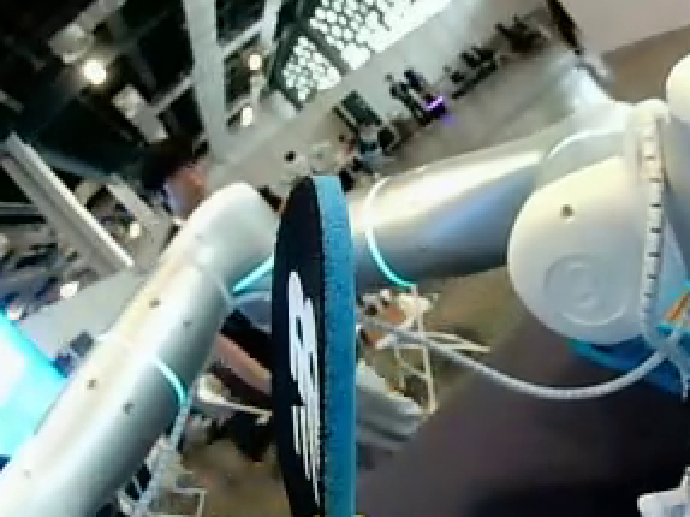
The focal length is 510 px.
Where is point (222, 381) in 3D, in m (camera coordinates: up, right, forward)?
(-0.679, -0.693, 2.734)

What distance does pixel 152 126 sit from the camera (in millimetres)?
7964

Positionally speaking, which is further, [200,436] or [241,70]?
[241,70]

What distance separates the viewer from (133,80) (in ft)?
24.10

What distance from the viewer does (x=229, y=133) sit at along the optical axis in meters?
8.36

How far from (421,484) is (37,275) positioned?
8103 mm

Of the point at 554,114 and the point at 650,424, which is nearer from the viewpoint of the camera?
the point at 650,424

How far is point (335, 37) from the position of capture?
822.0 cm

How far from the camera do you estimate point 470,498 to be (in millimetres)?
731

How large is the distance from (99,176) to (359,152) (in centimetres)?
425.5

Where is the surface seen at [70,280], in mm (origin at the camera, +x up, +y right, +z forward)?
(-222, -4408, 7331)

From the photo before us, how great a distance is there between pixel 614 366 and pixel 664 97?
374.3cm

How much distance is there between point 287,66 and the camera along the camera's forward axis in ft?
27.38

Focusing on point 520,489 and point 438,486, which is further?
point 438,486

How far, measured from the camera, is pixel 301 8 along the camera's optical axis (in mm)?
8087

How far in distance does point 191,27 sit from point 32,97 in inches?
100.42

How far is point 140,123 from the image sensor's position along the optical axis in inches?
308.17

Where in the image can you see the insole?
[320, 369]
